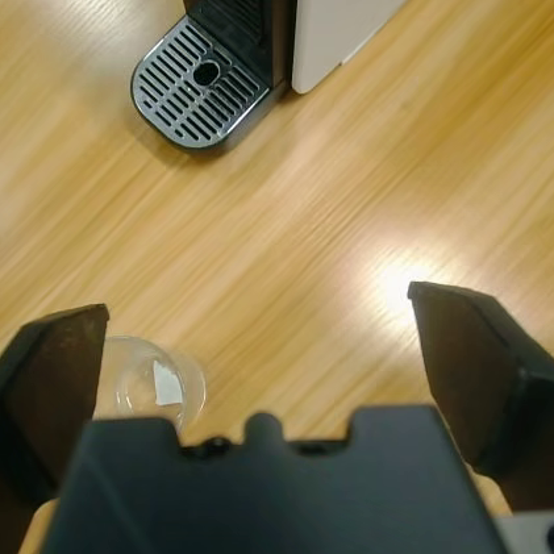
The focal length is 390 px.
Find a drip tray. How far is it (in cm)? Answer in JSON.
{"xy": [195, 91], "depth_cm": 27.4}
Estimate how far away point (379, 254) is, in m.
0.292
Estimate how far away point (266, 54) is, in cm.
24.7
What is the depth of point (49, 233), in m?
0.300
